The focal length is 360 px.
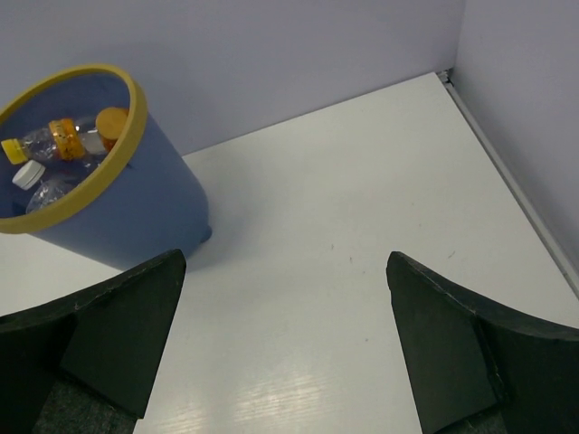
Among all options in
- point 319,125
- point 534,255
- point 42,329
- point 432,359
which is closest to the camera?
point 42,329

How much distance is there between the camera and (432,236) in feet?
1.771

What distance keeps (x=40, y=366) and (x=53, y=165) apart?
1.742 feet

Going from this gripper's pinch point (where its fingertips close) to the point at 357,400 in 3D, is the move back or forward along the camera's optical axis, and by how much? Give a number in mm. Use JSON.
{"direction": "forward", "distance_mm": 314}

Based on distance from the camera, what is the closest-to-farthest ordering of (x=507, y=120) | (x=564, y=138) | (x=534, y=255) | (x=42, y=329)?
(x=42, y=329), (x=564, y=138), (x=534, y=255), (x=507, y=120)

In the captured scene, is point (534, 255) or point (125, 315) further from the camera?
point (534, 255)

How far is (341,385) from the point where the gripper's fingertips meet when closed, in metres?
0.394

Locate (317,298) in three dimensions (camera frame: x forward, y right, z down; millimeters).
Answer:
(537, 30, 128)

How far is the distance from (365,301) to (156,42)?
0.497 m

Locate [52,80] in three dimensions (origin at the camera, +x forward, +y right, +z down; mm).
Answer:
(484, -337, -184)

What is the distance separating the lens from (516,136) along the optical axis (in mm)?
551

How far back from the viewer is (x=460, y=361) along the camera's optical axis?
0.273ft

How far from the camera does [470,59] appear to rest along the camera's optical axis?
606 mm

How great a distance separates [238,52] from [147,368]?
21.80 inches

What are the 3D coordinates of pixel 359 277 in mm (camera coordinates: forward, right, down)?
(537, 94, 95)

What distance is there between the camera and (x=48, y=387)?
0.230 feet

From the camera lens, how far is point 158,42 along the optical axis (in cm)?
53.0

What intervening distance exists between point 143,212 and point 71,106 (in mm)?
211

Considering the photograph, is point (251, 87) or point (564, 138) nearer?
point (564, 138)

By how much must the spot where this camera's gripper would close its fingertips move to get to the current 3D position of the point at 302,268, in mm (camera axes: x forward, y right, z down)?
(415, 14, 67)

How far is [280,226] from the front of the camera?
0.608m

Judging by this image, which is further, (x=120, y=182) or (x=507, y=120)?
(x=507, y=120)

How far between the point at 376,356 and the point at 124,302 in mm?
446

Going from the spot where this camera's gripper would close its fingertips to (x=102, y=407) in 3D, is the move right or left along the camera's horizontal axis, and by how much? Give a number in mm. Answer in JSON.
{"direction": "left", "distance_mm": 44}

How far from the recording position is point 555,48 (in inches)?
16.50

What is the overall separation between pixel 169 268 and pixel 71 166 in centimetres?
49.2

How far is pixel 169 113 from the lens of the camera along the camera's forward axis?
2.122 ft
